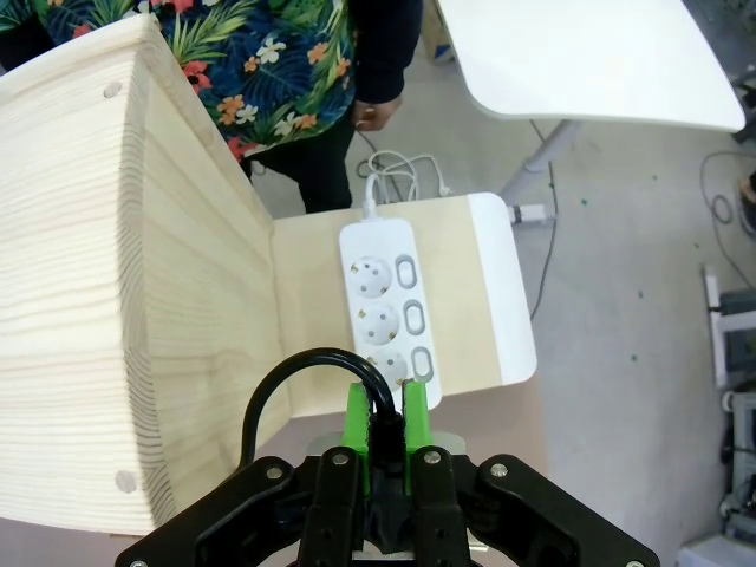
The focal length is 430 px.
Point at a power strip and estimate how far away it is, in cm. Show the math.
Location: (383, 295)
Opposite edges: (372, 218), (401, 383)
Size in the image = √((401 - 372)² + (383 - 218)²) = 168 px
Real size ≈ 15.1 cm
Depth = focal length · real size / size in the image = 430 · 15.1 / 168 = 38.6 cm
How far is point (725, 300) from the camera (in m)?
1.379
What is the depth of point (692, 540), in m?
1.262
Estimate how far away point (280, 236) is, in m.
0.425
